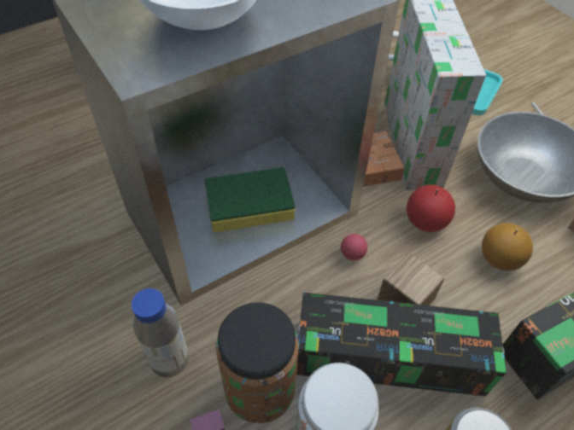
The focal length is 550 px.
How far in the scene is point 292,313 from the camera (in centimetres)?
65.6

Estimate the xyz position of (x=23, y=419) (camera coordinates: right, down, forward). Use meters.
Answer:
(-0.275, 0.213, 0.577)

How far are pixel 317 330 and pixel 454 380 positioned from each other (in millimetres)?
153

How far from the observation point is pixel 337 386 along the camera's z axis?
0.499 meters

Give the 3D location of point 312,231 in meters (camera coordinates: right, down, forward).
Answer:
(0.033, 0.022, 0.711)

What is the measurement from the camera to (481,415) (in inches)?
17.84

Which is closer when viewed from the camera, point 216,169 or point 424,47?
point 424,47

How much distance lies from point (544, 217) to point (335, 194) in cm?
28.9

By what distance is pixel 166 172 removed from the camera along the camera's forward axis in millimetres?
732

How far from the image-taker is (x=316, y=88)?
663 mm

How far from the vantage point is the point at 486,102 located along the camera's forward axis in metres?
0.886

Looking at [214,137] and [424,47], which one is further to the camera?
[214,137]

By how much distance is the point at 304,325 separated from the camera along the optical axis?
22.46 inches

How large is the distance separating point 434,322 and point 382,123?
38.2cm

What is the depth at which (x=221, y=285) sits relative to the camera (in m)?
0.677

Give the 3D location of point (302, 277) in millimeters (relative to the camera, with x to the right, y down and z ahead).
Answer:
(20, 78, 686)

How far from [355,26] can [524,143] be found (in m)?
0.445

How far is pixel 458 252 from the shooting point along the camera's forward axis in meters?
0.712

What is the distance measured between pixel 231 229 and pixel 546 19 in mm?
760

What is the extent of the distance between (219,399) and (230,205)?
235 mm
